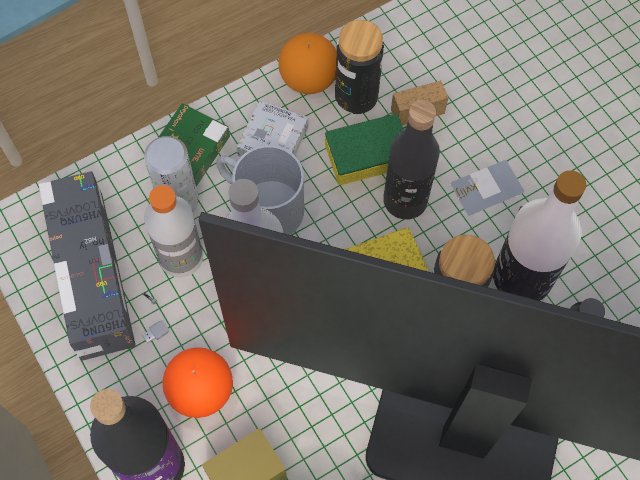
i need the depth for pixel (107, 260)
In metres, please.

Roughly 1.25 meters.

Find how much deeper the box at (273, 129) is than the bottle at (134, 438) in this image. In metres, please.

Around 0.36 meters, I think.

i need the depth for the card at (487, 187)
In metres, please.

1.37 meters, roughly.

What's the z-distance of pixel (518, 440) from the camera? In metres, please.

Looks like 1.23 meters.

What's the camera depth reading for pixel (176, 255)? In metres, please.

Depth: 1.25 meters.

